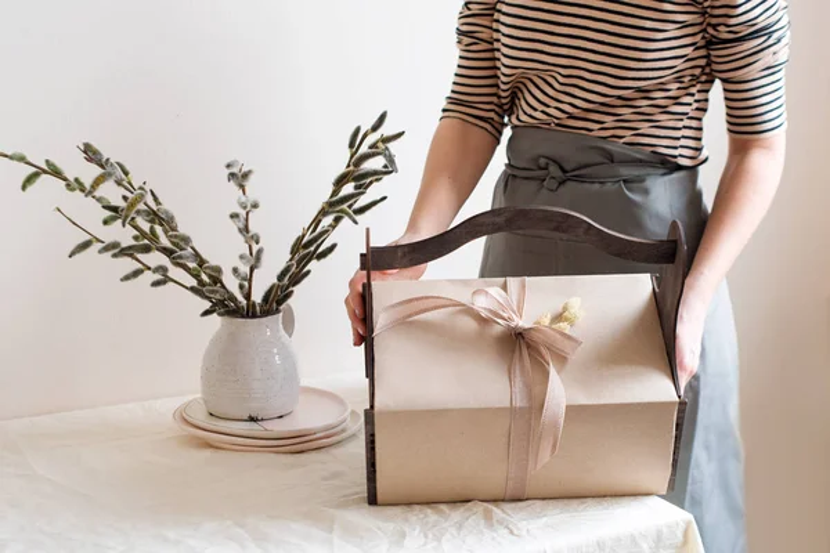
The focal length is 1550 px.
- 3D distance between the white textured vase @ 251,368 and the kraft paper wrapped gift @ 477,393 (m): 0.38
- Distance (the beige plate @ 249,441, the stacked ceramic plate @ 275,433) (m): 0.04
- the surface at 596,430 observed depth (m): 1.77
- depth to the beige plate @ 249,441 (m): 2.00
- the stacked ceramic plate @ 275,433 z-depth (m): 2.01
- depth at the kraft paper wrapped gift @ 477,393 (m): 1.75
- distance from camera to the white textured vase @ 251,368 (m): 2.01
